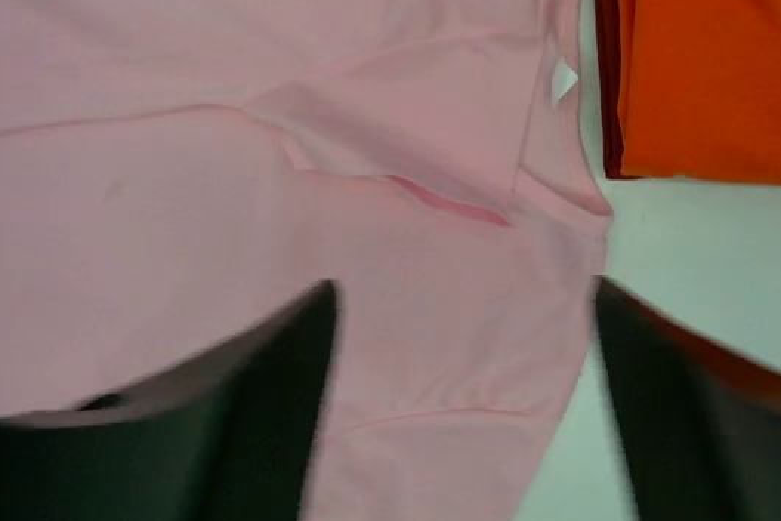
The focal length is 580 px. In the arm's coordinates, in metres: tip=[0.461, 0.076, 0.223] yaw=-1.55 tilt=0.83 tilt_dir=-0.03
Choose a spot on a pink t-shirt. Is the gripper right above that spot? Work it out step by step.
Pink t-shirt: at (284, 139)
Spot straight below the gripper: (451, 219)
Gap right in the image ≈ -0.099 m
Gap up in the image ≈ 0.048 m
Image right, in the arm's axes = (cos(yaw), sin(yaw)) = (cos(-1.55), sin(-1.55)) = (0.021, -1.000)
Image up, in the arm's axes = (-sin(yaw), cos(yaw)) = (1.000, 0.021)
Move = gap right × image right + gap up × image up = -0.099 × (0.021, -1.000) + 0.048 × (1.000, 0.021) = (0.046, 0.100) m
Target = tip + move = (0.461, 0.076) + (0.046, 0.100) = (0.507, 0.176) m
Length of the move = √(0.046² + 0.100²) = 0.110 m
Lined up (within 0.02 m)? 0.110 ≥ 0.02, so no
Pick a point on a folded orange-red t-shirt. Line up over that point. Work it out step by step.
Folded orange-red t-shirt: at (771, 8)
Spot straight below the gripper: (451, 219)
Gap right in the image ≈ 0.167 m
Gap up in the image ≈ 0.116 m
Image right, in the arm's axes = (cos(yaw), sin(yaw)) = (cos(-1.55), sin(-1.55)) = (0.021, -1.000)
Image up, in the arm's axes = (-sin(yaw), cos(yaw)) = (1.000, 0.021)
Move = gap right × image right + gap up × image up = 0.167 × (0.021, -1.000) + 0.116 × (1.000, 0.021) = (0.120, -0.165) m
Target = tip + move = (0.461, 0.076) + (0.120, -0.165) = (0.581, -0.089) m
Length of the move = √(0.120² + (-0.165)²) = 0.204 m
Lined up before moving (within 0.02 m)? 0.204 ≥ 0.02, so no
